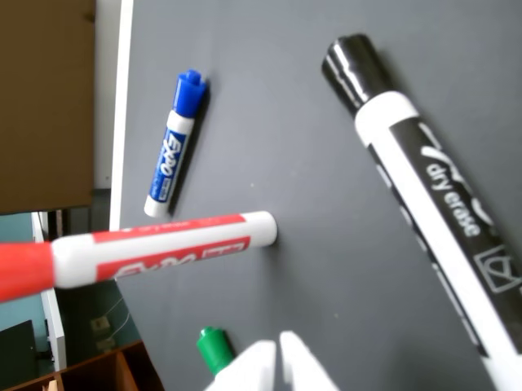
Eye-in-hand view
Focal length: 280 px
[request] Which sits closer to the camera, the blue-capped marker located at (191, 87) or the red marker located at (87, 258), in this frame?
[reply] Should be the red marker.
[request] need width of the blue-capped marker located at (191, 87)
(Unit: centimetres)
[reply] About 1.5 centimetres.
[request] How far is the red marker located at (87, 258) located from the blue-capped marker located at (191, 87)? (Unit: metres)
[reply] They're about 0.112 metres apart.
